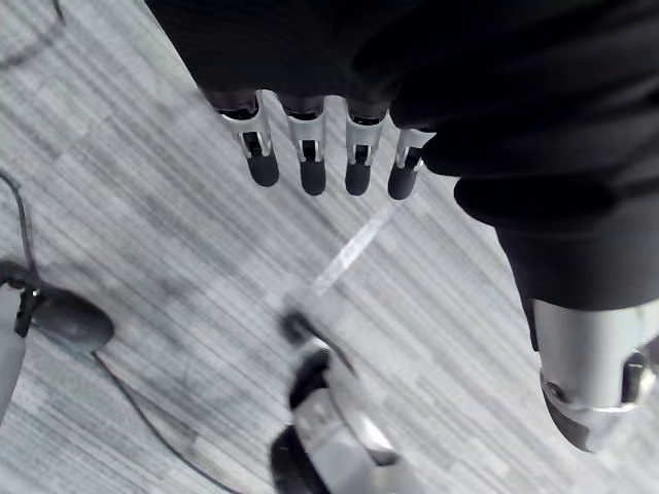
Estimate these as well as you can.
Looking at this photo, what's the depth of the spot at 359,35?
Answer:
63mm
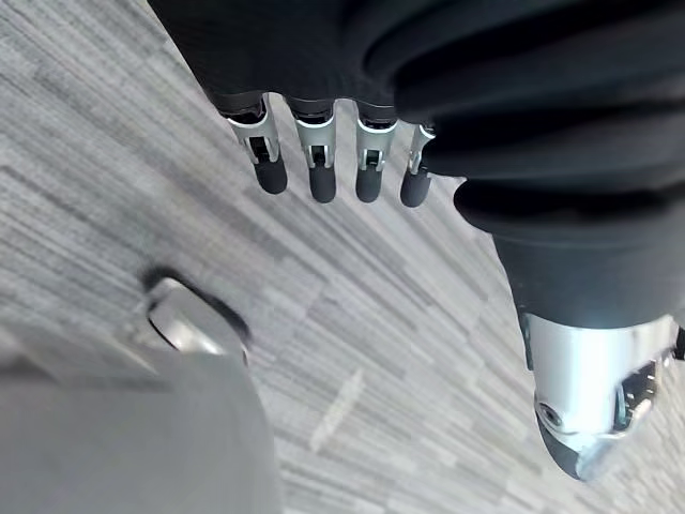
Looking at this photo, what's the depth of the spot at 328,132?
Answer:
137mm
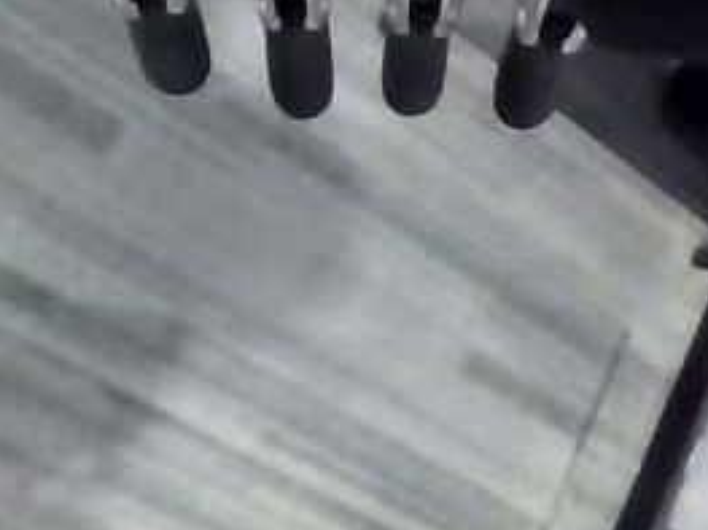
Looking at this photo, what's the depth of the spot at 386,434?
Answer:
693mm
